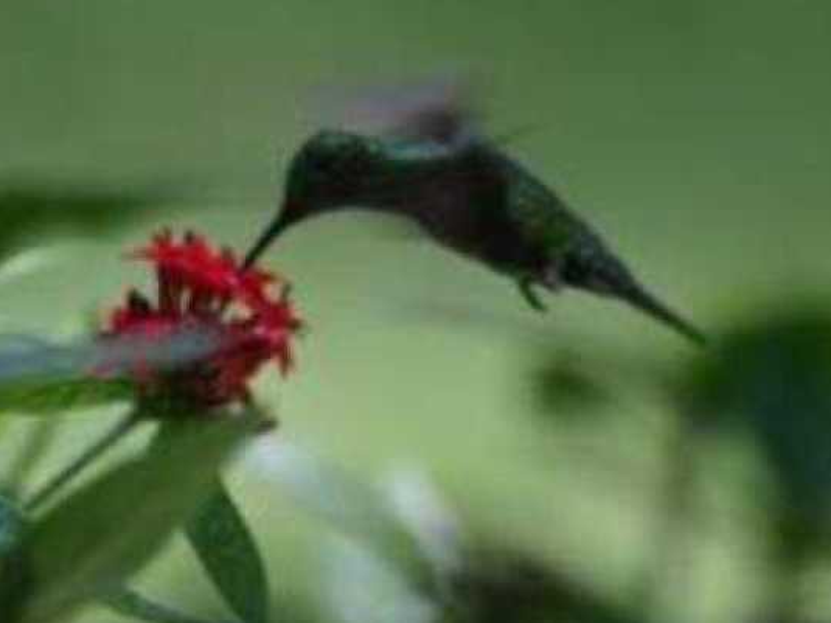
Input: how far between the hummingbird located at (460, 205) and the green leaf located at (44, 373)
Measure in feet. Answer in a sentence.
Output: The estimated distance from the green leaf located at (44, 373) to the hummingbird located at (460, 205) is 0.5 feet.
